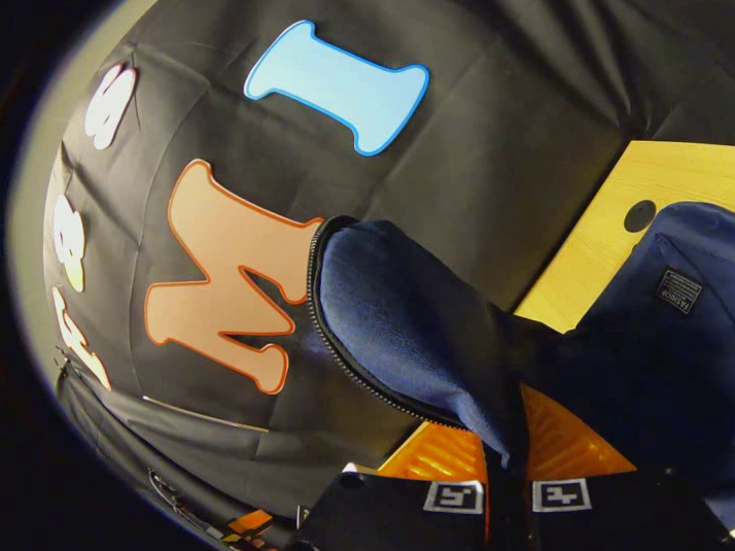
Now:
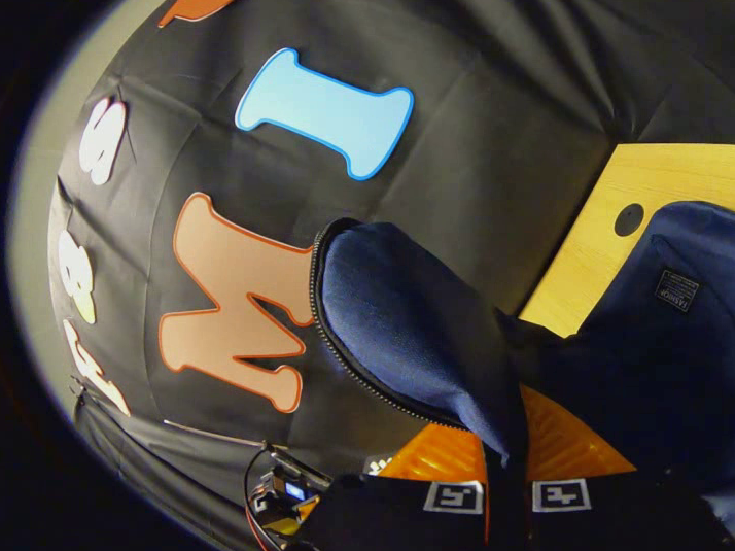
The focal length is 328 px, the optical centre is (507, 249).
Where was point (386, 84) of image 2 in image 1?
[402, 61]
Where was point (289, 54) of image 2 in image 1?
[306, 26]
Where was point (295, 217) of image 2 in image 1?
[296, 190]
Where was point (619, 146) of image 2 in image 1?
[632, 142]
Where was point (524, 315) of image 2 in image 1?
[523, 309]
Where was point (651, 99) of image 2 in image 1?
[668, 98]
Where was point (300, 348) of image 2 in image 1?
[289, 327]
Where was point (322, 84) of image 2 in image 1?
[337, 57]
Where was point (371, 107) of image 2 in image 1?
[384, 83]
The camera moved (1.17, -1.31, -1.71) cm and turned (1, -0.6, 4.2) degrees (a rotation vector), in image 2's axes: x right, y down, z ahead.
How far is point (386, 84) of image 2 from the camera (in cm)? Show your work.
Same point in image 1: (402, 61)
Lens distortion: too large to triangulate
Depth ~ 47.6 cm
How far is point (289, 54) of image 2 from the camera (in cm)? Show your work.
Same point in image 1: (306, 26)
Lens distortion: too large to triangulate
Depth ~ 39.3 cm
